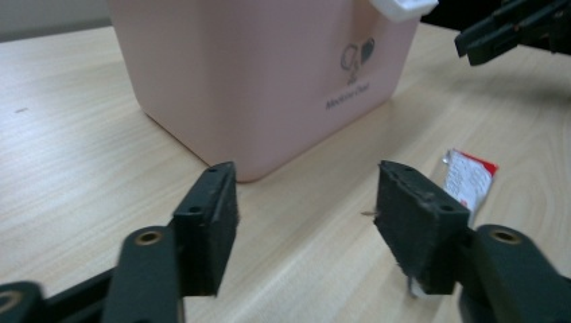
lens-to-spot at pixel [290, 268] distance (cm) = 14.5
proximity winner the spot at pixel [412, 154] vs the spot at pixel [20, 209] = spot at pixel [20, 209]
closer to camera (the spot at pixel [434, 101] vs the spot at pixel [524, 147]) = spot at pixel [524, 147]
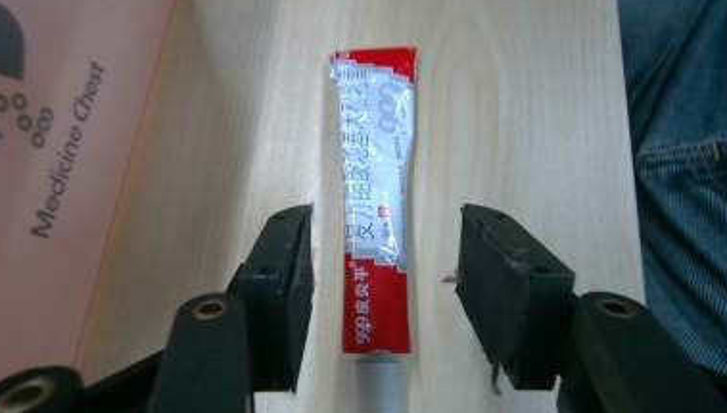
lens-to-spot at pixel [553, 337] distance (cm) = 6.9
proximity winner the spot at pixel [119, 246] vs the spot at pixel [409, 12] = spot at pixel [119, 246]
closer to camera (the spot at pixel [413, 79] vs the spot at pixel [680, 146]) = spot at pixel [413, 79]
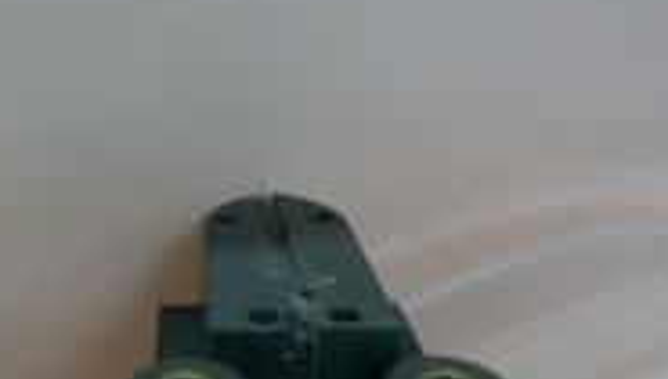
lens-to-spot at pixel [45, 113] distance (cm) = 10.6
proximity winner the spot at pixel [102, 225] vs the spot at pixel [420, 146] = spot at pixel [102, 225]
